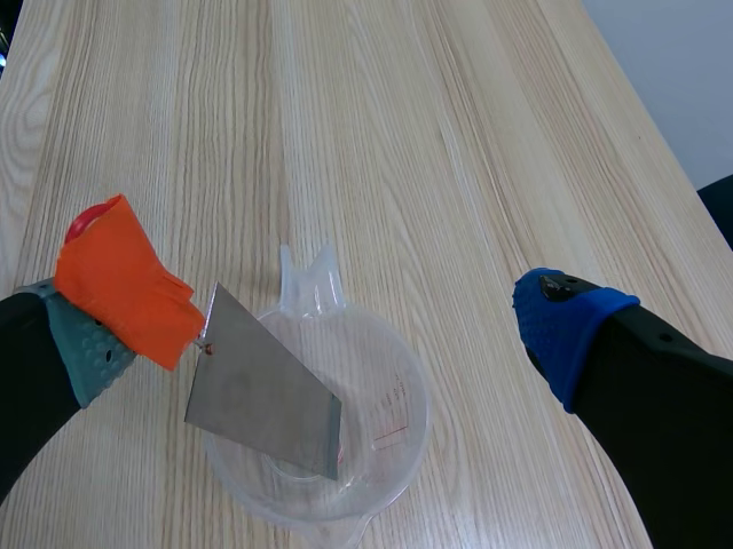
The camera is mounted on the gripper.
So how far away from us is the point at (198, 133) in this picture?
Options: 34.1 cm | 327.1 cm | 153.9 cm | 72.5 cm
34.1 cm
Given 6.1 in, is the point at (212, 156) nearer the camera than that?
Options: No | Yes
No
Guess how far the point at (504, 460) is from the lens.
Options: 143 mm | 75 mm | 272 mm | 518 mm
272 mm
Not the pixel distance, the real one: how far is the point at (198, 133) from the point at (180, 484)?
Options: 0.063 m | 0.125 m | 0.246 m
0.246 m
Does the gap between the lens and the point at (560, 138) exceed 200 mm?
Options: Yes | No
Yes
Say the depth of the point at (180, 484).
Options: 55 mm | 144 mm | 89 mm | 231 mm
231 mm
